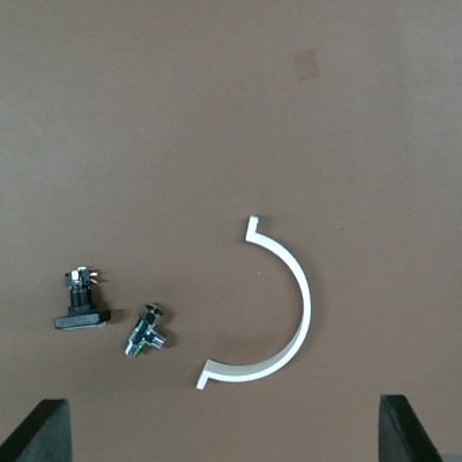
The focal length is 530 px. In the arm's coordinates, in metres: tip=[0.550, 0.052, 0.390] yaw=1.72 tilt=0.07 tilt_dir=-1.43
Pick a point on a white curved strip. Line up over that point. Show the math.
White curved strip: at (216, 370)
Where the gripper would land: (276, 236)
Gap right in the picture ≈ -0.066 m
Gap up in the picture ≈ -0.146 m
Picture right, in the arm's axes = (cos(yaw), sin(yaw)) = (cos(1.72), sin(1.72)) = (-0.149, 0.989)
Picture up, in the arm's axes = (-sin(yaw), cos(yaw)) = (-0.989, -0.149)
Move = gap right × picture right + gap up × picture up = -0.066 × (-0.149, 0.989) + (-0.146) × (-0.989, -0.149) = (0.154, -0.044) m
Target = tip + move = (0.550, 0.052) + (0.154, -0.044) = (0.704, 0.008) m
Distance to move = √(0.154² + (-0.044)²) = 0.160 m
Lined up already (within 0.02 m)? 0.160 ≥ 0.02, so no
